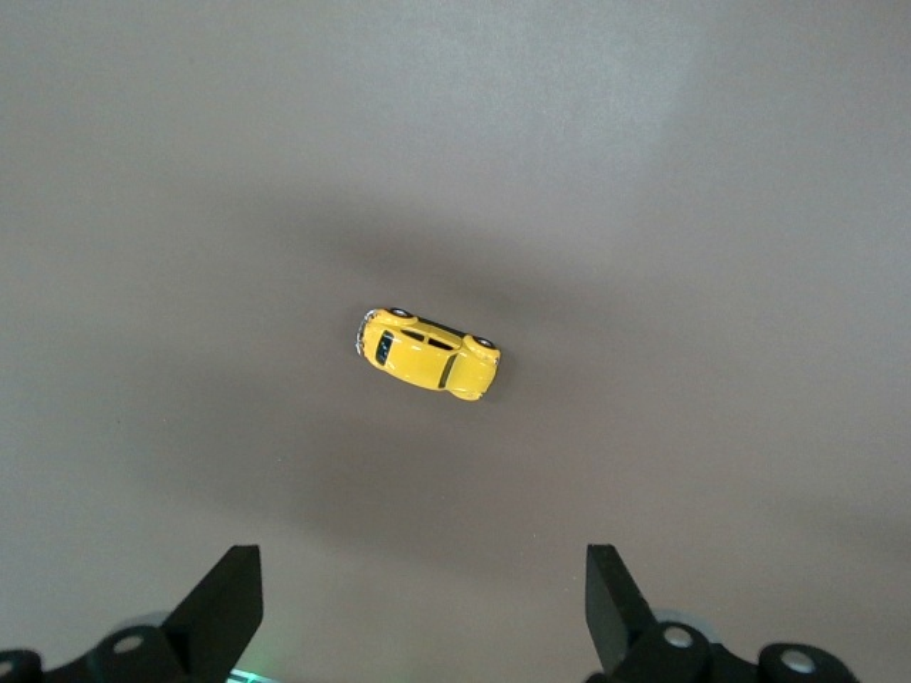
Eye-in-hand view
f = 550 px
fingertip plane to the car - 24.0 cm
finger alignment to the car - 2.2 cm left, then 4.0 cm up
